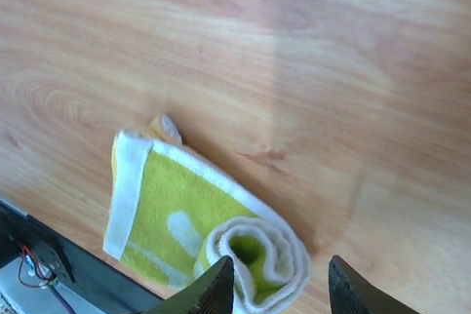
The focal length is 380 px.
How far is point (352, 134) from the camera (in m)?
0.140
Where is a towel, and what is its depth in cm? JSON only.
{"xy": [181, 215], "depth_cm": 20.7}
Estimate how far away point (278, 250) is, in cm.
18.5
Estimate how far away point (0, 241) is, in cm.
42.0
